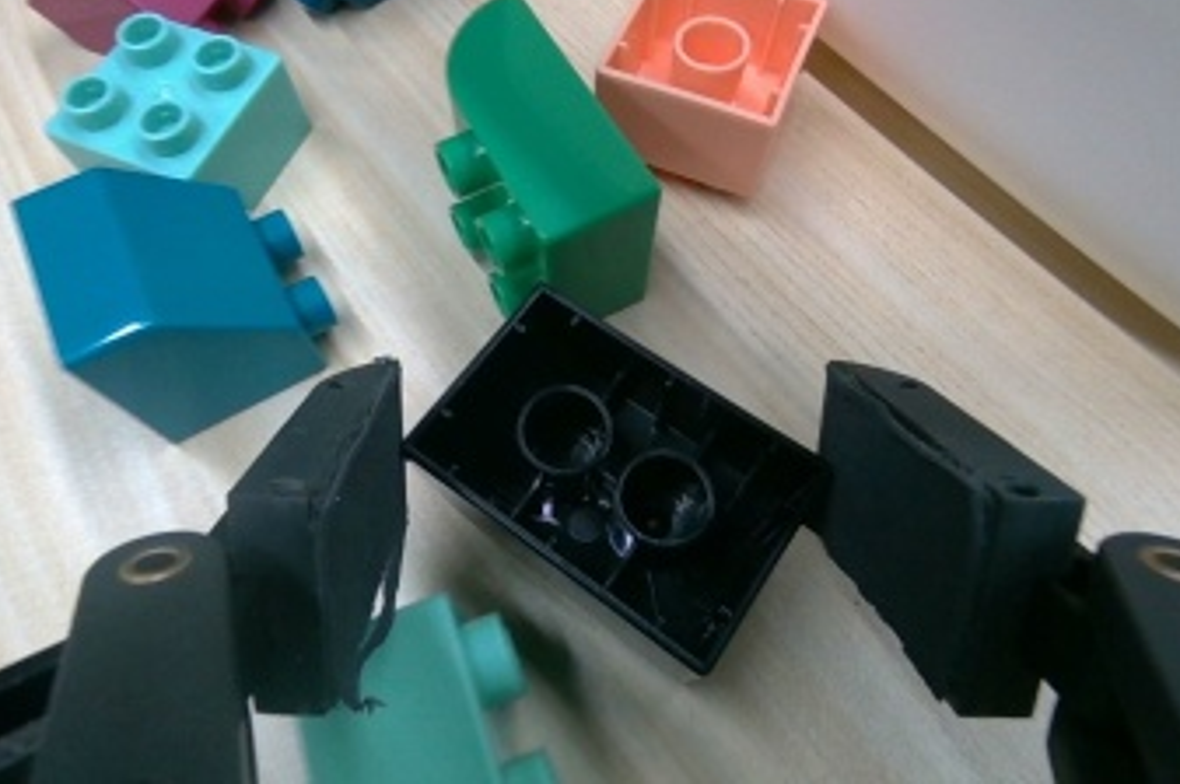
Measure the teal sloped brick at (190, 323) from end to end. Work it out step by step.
True size ~ 4.2 cm
Edge pixels: (113, 168), (235, 412)
Size in pixels = sqrt((235 - 113)**2 + (412 - 168)**2) = 273 px
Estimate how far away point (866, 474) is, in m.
0.083
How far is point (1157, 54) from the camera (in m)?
0.098
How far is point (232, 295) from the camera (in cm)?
11.5
